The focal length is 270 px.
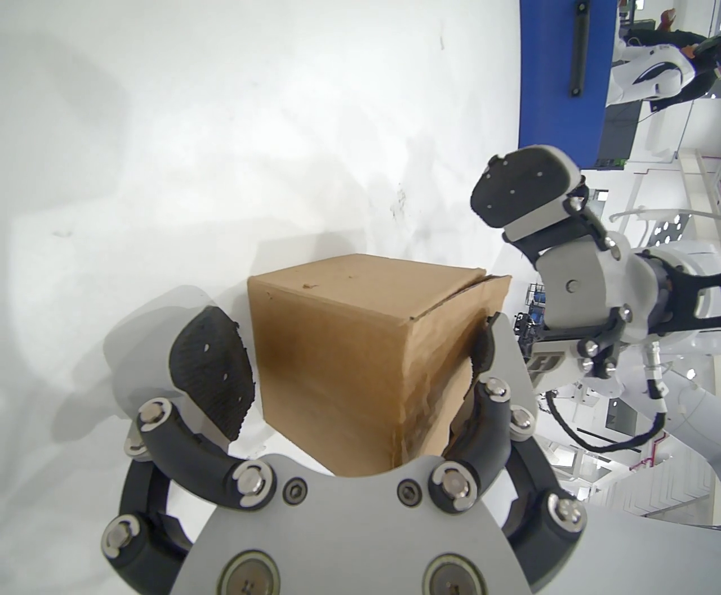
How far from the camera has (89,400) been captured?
0.270ft

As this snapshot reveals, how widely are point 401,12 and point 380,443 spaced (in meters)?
0.24

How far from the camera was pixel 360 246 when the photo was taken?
0.18 meters

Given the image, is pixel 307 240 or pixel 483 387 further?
pixel 307 240

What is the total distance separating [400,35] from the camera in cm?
16.1

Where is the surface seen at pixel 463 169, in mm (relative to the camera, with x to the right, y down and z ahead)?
(124, -147, 289)

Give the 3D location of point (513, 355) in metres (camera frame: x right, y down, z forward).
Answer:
(0.060, 0.019, 0.099)

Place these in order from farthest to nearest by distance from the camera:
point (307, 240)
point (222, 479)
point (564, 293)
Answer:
point (564, 293) → point (307, 240) → point (222, 479)

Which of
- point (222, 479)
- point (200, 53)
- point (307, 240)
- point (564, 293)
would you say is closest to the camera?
point (222, 479)

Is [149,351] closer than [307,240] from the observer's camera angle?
Yes

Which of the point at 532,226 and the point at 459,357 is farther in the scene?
the point at 532,226

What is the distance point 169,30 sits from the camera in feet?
0.25

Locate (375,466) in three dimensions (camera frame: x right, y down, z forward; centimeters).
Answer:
(0.9, 6.1, 10.0)

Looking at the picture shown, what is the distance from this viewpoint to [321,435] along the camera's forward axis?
11.6cm

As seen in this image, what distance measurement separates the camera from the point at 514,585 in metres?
0.04

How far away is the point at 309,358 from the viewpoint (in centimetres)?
10.5

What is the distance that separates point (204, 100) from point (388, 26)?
0.14 meters

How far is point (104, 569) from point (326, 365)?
12.2 centimetres

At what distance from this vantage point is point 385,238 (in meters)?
0.20

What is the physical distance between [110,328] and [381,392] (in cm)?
9.0

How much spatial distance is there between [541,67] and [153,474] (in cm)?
67.8

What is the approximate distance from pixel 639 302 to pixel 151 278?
0.851 feet

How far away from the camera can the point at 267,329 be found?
0.12 m
